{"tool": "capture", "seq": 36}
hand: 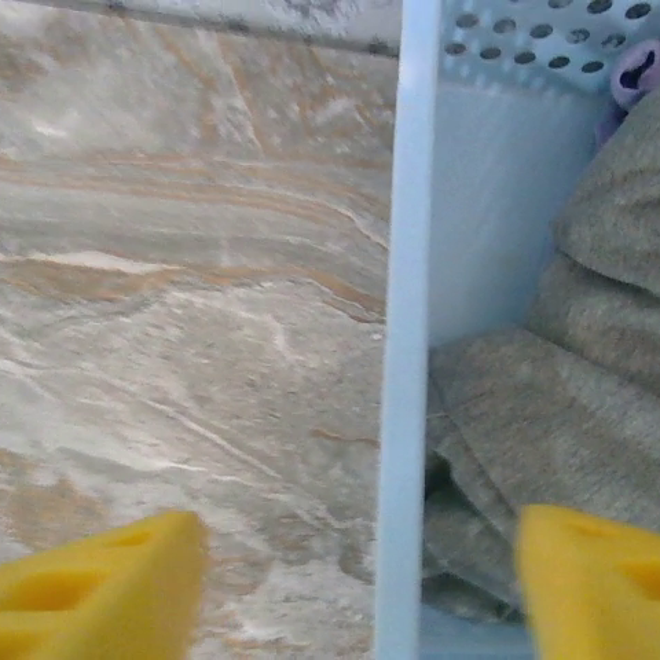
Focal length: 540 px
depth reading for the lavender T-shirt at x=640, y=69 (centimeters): 19.5
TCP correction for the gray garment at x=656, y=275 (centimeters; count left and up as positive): -8.5, 2.1
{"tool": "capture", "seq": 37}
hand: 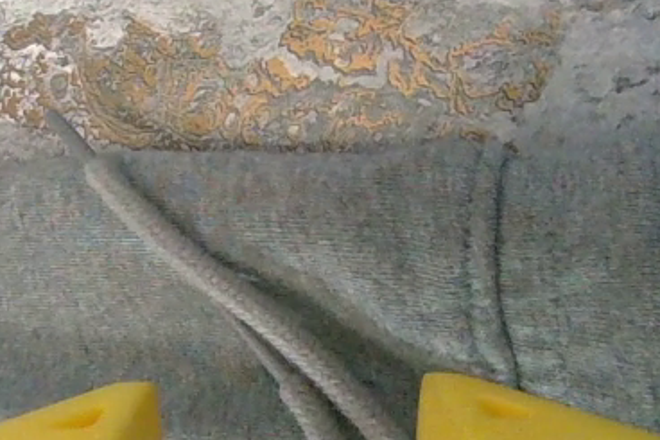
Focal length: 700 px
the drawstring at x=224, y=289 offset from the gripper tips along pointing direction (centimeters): 3.3
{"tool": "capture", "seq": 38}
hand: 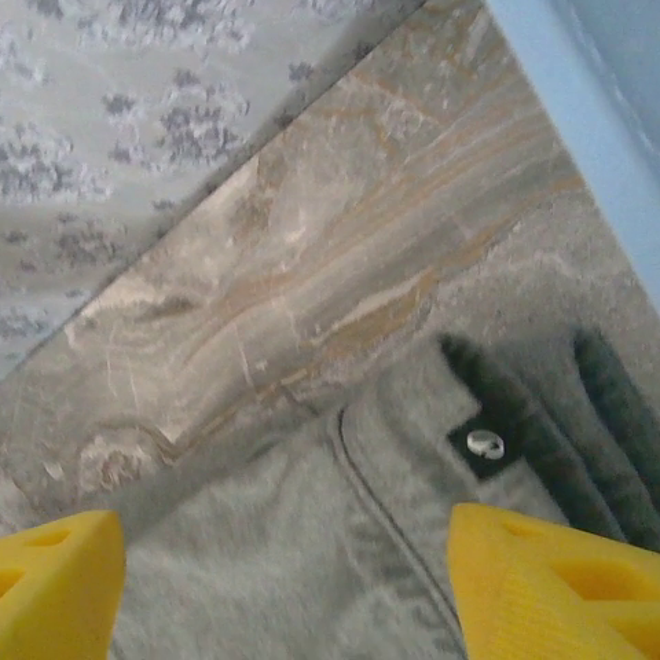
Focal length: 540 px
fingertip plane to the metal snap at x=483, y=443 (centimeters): 5.3
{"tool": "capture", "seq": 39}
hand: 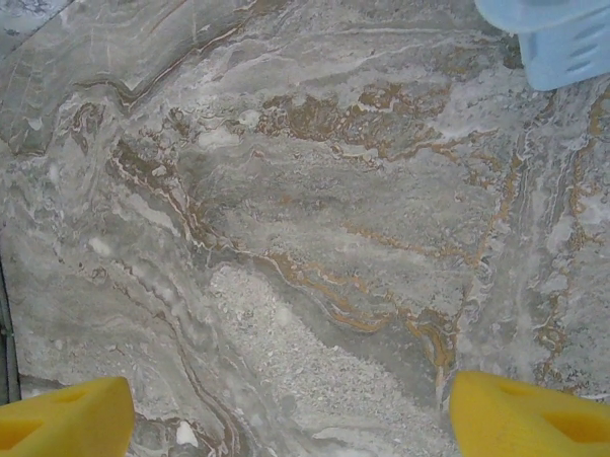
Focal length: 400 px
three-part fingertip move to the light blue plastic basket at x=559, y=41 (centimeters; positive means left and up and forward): -9.0, 7.7, 7.7
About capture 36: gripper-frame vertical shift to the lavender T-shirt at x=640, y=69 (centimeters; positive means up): 7.5
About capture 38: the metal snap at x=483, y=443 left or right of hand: right
